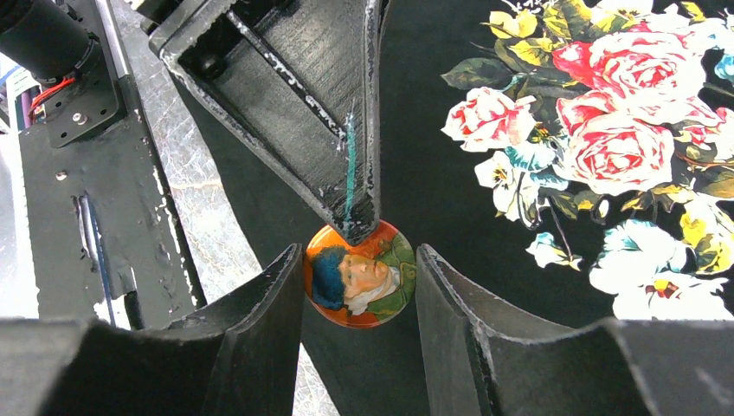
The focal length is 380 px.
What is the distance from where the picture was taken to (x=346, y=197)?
124 millimetres

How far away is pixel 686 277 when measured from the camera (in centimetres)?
19.4

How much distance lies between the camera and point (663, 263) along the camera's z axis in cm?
19.8

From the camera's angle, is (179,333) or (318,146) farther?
(318,146)

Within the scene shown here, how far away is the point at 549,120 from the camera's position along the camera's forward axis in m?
0.241

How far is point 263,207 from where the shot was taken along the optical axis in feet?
0.864

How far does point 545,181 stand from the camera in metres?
0.227

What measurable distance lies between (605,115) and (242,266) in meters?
0.255

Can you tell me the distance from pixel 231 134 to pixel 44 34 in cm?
18.8

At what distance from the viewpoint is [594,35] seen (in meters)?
0.256

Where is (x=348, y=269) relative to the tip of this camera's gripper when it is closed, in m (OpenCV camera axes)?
(-0.005, 0.005, -0.011)

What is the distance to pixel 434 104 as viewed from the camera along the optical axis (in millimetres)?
264

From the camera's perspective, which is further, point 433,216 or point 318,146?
point 433,216

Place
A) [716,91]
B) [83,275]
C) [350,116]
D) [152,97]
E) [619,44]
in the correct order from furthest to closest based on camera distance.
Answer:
[152,97]
[83,275]
[619,44]
[716,91]
[350,116]

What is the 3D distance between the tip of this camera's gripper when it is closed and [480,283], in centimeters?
9.7

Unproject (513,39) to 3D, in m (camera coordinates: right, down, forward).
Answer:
(0.107, -0.123, 0.269)

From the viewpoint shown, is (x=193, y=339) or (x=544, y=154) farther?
(x=544, y=154)

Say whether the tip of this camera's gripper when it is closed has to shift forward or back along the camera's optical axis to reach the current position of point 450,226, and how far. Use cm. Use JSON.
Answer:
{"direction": "forward", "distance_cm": 8.0}

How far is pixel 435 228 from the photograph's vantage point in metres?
0.231

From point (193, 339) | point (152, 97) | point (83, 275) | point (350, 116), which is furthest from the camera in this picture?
point (152, 97)

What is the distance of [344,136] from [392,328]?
0.432 feet

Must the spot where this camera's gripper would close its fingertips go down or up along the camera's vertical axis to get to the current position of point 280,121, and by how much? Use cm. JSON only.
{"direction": "up", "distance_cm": 4.5}

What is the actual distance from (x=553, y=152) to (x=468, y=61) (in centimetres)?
9.1

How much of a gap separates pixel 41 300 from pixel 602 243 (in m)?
0.382

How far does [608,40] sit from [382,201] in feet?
0.624

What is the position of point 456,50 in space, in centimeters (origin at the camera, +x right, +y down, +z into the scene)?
(6.8, -11.7, 27.6)

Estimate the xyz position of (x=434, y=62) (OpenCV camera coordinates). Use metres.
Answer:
(0.051, -0.108, 0.276)
